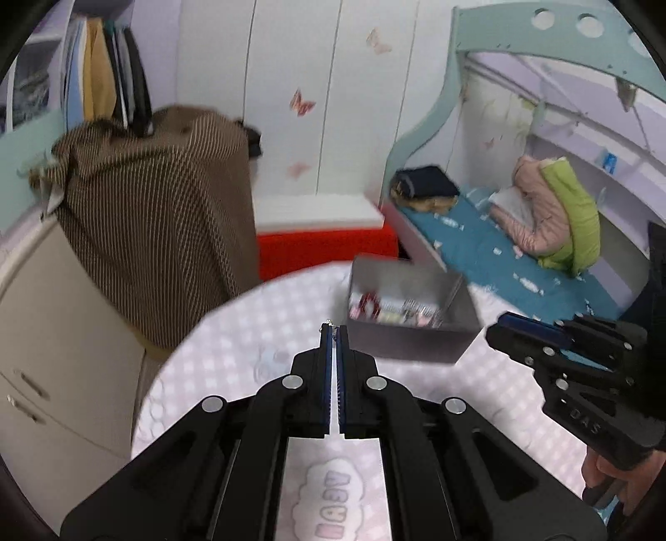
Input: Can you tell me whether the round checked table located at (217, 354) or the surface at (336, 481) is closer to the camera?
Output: The surface at (336, 481)
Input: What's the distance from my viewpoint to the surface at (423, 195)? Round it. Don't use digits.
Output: One hundred sixteen centimetres
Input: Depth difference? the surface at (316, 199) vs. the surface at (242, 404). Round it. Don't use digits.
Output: One hundred twenty-two centimetres
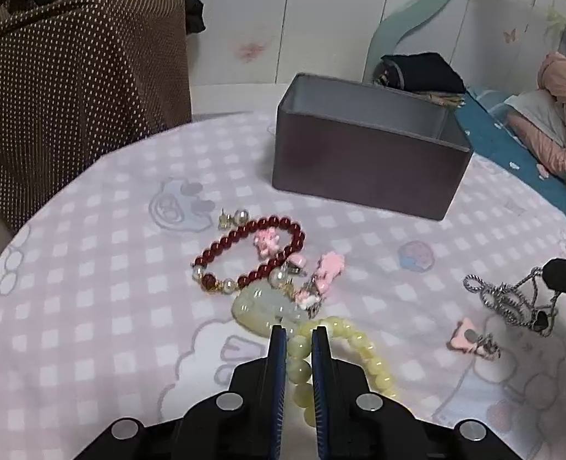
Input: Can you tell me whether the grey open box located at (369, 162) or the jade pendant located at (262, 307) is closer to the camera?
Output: The jade pendant
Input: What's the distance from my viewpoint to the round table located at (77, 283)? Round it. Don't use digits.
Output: Eighteen centimetres
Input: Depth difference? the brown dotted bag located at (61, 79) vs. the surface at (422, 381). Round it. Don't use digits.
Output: Thirty-one centimetres
